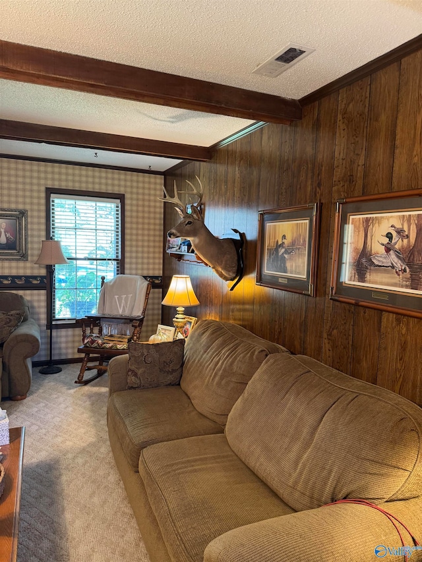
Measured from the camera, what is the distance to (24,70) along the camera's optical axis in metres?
1.92

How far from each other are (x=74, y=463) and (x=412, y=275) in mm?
2466

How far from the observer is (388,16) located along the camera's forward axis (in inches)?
60.3

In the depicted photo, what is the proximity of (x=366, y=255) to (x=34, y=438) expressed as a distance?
109 inches

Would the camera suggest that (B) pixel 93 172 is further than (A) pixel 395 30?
Yes

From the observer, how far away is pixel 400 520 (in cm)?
133

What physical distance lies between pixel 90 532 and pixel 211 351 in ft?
4.17

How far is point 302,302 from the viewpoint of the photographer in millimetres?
2467

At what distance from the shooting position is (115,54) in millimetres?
1955

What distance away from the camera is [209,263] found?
327cm

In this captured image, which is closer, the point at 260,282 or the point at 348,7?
the point at 348,7

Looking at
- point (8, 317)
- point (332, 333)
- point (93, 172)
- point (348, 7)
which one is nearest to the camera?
point (348, 7)

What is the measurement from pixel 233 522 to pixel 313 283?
134cm

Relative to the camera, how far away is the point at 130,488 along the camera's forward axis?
7.26 feet

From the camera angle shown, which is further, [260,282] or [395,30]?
[260,282]

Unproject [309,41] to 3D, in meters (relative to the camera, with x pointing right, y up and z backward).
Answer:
(0.44, 1.07, -1.75)

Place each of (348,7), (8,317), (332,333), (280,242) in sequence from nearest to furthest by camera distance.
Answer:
1. (348,7)
2. (332,333)
3. (280,242)
4. (8,317)

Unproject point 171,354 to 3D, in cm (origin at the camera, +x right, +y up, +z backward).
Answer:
(-30, -56, -296)

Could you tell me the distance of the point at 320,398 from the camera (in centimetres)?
179

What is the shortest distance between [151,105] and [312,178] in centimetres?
122

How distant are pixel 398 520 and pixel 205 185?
326 centimetres

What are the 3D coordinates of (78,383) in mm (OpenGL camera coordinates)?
(-1438, -1112, -4273)

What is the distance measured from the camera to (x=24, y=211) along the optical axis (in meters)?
4.67
